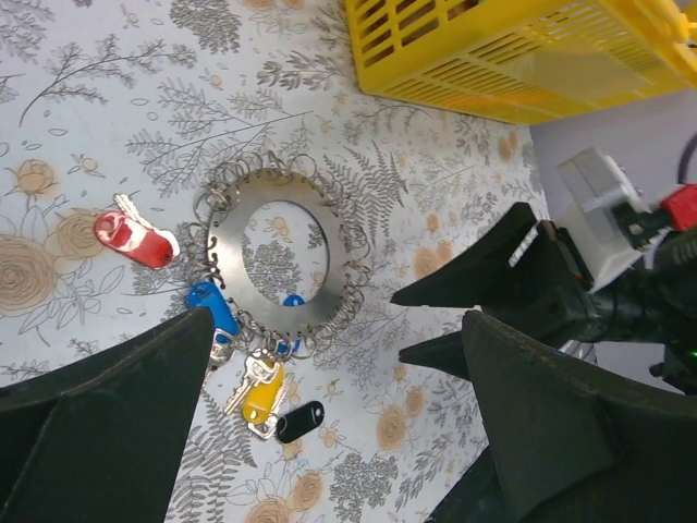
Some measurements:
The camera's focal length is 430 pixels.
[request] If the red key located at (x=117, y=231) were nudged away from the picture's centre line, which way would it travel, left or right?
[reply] Left
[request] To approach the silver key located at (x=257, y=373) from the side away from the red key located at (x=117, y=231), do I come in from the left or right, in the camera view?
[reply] Right
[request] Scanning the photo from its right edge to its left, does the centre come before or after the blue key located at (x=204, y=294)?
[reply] Before
